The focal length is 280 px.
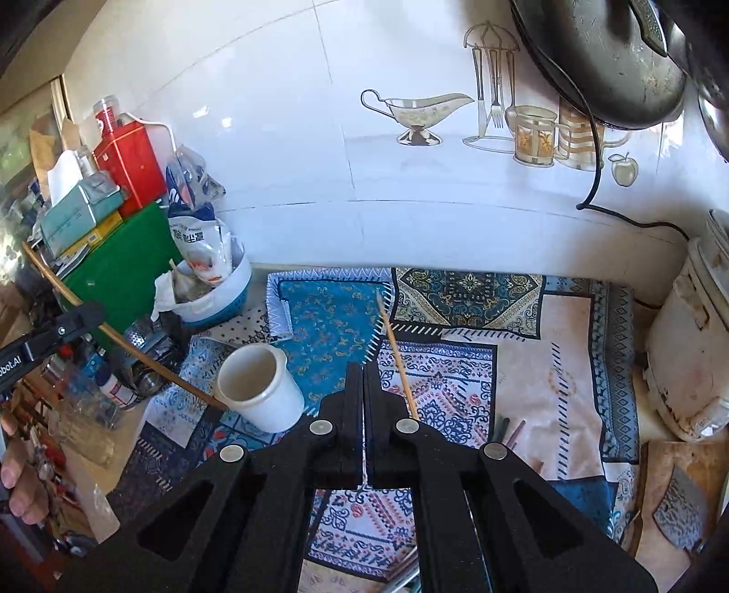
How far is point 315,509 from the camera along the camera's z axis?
25.5 cm

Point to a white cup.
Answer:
(260, 388)

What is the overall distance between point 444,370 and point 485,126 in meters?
0.317

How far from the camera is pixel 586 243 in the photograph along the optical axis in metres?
0.296

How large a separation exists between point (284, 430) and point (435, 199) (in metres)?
0.366

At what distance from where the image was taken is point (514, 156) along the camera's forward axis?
0.266 metres

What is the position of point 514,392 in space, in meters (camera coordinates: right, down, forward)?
(0.207, 0.119, 0.313)

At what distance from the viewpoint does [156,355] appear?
1.286 ft

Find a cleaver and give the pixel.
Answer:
[681, 511]

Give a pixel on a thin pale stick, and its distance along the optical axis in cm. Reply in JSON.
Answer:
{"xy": [396, 351], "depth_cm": 39.3}

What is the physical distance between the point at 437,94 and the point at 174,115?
44.6 cm

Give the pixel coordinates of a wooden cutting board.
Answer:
[661, 461]

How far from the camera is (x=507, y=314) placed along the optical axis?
402 millimetres

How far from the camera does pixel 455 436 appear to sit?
29.2 centimetres

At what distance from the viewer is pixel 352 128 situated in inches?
12.31

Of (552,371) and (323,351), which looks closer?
(552,371)

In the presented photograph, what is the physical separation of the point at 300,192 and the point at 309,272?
138 millimetres

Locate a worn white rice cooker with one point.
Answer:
[684,356]

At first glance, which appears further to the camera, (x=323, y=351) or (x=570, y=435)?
(x=323, y=351)

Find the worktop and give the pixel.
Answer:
(119,438)

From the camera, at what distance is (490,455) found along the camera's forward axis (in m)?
0.062

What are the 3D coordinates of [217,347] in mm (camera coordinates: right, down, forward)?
(-253, 83, 464)

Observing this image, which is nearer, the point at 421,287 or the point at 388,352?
the point at 388,352
